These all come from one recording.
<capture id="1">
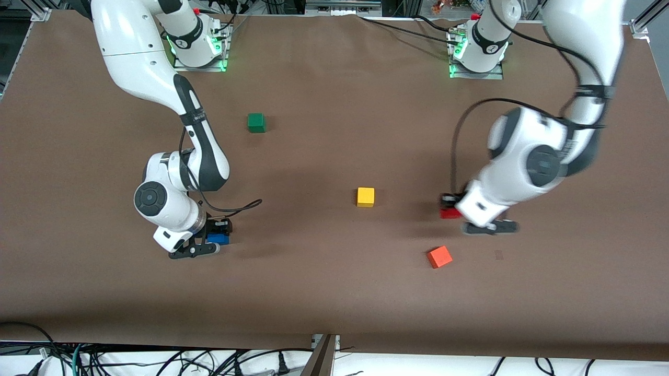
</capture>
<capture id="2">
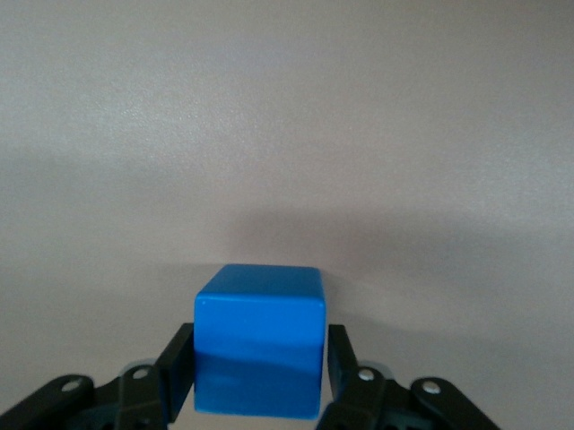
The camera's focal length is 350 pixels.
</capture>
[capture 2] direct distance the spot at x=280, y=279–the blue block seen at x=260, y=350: 1.3in.
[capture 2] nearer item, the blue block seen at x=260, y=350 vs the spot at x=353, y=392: The spot at x=353, y=392.
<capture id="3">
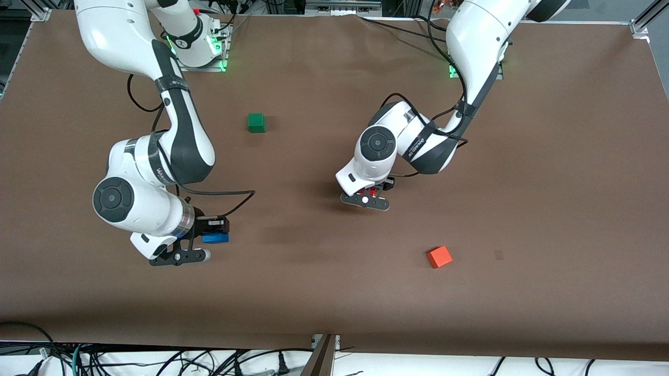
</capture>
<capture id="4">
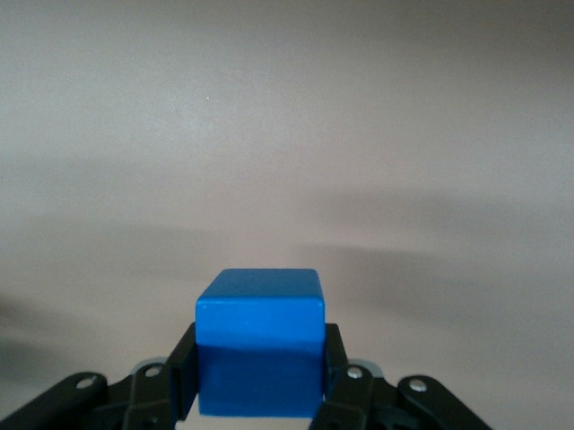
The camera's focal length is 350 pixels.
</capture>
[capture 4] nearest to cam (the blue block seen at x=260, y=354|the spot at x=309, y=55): The blue block seen at x=260, y=354.
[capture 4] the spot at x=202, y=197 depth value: 12.8in.
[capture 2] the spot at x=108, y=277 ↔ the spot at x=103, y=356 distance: 1.7in.
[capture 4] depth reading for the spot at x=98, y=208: 13.3in.
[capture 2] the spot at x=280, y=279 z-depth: 6.0in.
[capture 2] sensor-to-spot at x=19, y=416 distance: 3.6in.
